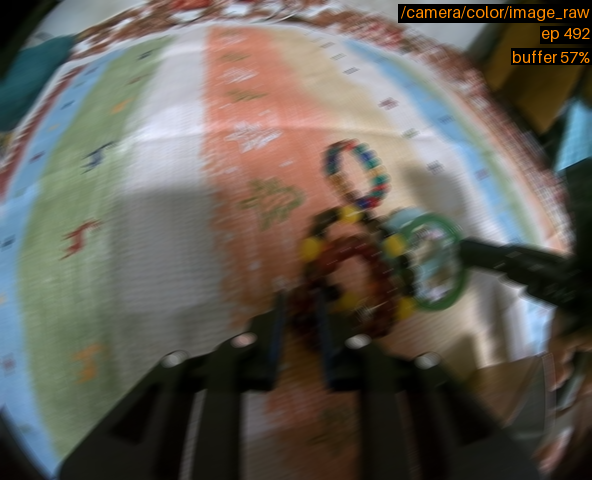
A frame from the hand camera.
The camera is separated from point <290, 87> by 0.219 m.
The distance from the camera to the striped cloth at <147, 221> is 0.121 m.
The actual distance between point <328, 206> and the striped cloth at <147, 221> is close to 0.123 m.
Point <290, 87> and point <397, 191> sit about 0.171 m from each other.
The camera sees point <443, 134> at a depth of 0.267 m.
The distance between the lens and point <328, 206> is 0.158 m.
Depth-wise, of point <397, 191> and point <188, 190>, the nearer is point <188, 190>.
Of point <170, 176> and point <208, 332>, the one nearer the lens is point <208, 332>.
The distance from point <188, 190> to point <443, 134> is 0.347 m.
